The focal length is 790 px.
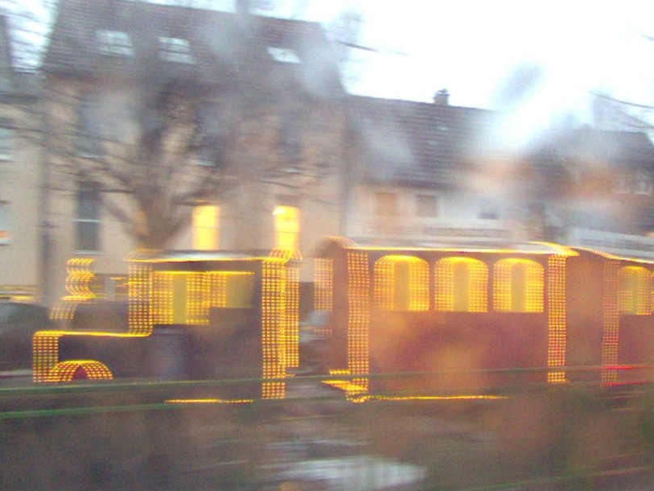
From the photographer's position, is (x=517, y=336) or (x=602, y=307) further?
(x=602, y=307)

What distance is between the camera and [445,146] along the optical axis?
31.5 m

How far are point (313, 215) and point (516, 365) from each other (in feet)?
57.8

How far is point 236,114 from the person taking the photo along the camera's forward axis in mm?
6309

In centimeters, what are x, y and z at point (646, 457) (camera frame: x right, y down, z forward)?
(270, 174, 688)

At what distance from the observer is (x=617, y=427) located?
6.92 metres

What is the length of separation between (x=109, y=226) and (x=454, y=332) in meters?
17.3

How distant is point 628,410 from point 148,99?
4.85 m

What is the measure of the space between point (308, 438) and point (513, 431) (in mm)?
2650

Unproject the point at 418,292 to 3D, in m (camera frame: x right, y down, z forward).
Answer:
(1.18, 0.60, 10.50)

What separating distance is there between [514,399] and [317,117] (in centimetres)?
279

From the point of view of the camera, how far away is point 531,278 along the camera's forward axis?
36.0 ft

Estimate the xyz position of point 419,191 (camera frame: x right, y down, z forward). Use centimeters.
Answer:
(336, -186, 3004)

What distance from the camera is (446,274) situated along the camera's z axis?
10.6 metres

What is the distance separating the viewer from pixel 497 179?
102 ft

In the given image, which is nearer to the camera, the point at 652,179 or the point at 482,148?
the point at 652,179

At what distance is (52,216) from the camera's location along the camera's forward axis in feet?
81.4

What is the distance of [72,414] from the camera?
417cm

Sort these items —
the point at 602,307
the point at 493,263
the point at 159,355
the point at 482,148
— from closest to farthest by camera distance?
1. the point at 159,355
2. the point at 493,263
3. the point at 602,307
4. the point at 482,148

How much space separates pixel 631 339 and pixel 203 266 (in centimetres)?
660

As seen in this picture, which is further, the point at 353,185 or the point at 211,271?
the point at 353,185

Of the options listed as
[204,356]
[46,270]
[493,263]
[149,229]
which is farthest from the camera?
[46,270]

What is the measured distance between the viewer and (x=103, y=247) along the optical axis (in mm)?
25270
